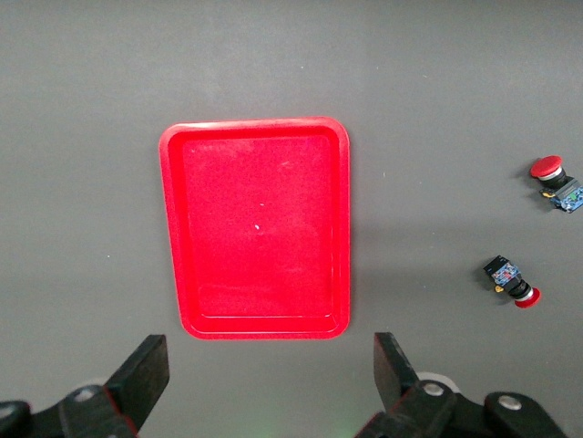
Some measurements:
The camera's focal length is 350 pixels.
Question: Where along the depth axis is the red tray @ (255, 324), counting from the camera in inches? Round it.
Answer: About 22 inches

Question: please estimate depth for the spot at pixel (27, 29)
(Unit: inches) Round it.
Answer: About 19 inches

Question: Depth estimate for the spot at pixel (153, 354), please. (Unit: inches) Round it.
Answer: About 5 inches

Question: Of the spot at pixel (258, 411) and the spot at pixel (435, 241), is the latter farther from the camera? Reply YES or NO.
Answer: NO

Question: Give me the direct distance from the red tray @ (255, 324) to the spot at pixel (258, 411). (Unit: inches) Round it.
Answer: About 7 inches

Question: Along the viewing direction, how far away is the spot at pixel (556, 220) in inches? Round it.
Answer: About 20 inches

